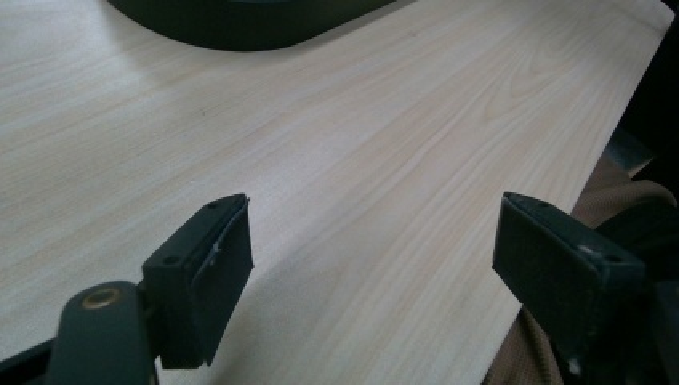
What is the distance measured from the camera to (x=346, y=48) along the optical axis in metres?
0.22

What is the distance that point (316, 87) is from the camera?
194 millimetres

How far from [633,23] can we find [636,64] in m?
0.09

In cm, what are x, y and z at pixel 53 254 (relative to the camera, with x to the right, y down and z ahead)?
(-9.9, 2.1, 12.0)

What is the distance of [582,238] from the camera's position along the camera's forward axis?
0.237ft

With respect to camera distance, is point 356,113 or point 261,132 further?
point 356,113

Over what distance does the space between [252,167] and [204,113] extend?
3.7 centimetres

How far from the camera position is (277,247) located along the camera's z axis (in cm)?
14.2

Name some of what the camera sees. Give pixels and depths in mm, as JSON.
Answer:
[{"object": "tan fabric", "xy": [617, 199], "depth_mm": 300}]

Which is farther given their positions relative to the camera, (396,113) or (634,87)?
(634,87)

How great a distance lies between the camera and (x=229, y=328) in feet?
0.40

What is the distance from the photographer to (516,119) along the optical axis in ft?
0.75

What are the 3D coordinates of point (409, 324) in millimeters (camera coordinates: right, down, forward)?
(28, 53, 141)

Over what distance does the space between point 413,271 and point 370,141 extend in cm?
7.1

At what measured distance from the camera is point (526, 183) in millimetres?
200

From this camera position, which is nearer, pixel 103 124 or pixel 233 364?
pixel 233 364

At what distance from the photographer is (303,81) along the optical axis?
19.3 cm

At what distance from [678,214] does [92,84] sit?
1.380ft
